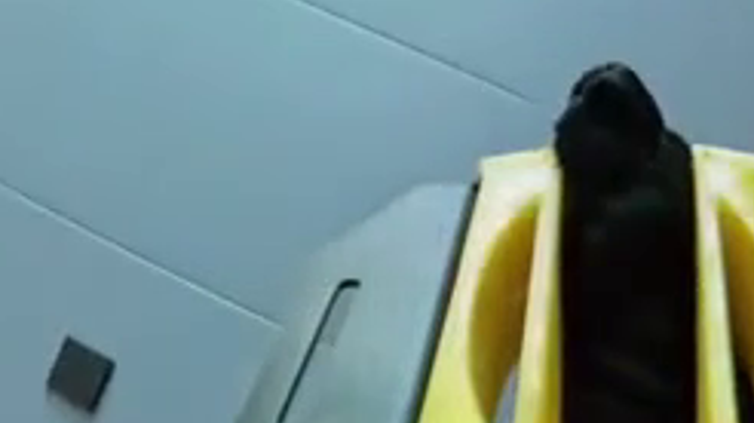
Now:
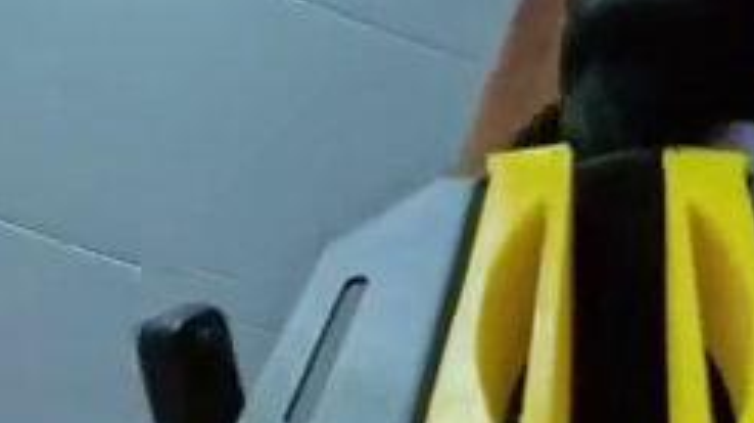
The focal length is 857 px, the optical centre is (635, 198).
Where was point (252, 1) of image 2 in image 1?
[493, 103]
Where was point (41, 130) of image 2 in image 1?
[268, 211]
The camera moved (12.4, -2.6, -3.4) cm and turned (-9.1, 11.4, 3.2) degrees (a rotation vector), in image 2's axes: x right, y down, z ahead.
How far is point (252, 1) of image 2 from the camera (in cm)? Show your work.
Match in image 1: (493, 103)
Lens distortion: too large to triangulate
Depth by eye ≈ 143.5 cm
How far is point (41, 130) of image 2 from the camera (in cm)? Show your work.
Match in image 1: (268, 211)
Lens distortion: too large to triangulate
Depth by eye ≈ 126.3 cm
